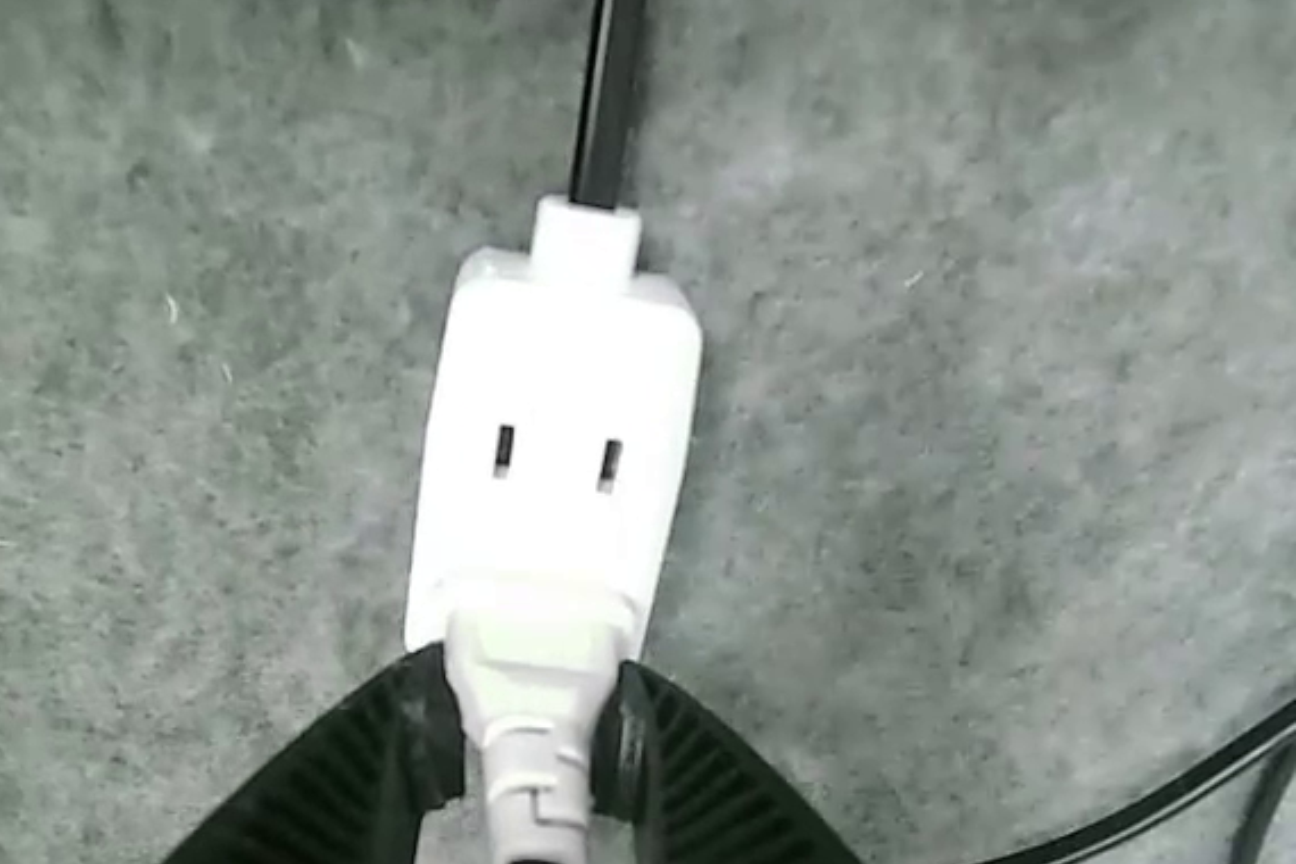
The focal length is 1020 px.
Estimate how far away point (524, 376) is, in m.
0.115
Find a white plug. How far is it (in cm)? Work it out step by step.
Pixel: (560, 414)
Edges: (418, 511), (662, 556)
Apparent size = sqrt((662 - 418)**2 + (556 - 511)**2) = 248 px
Actual size ~ 3.0 cm
Depth = focal length * actual size / apparent size = 1020 * 3.0 / 248 = 12.3 cm
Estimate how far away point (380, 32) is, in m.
0.113
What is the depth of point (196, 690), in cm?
15.0
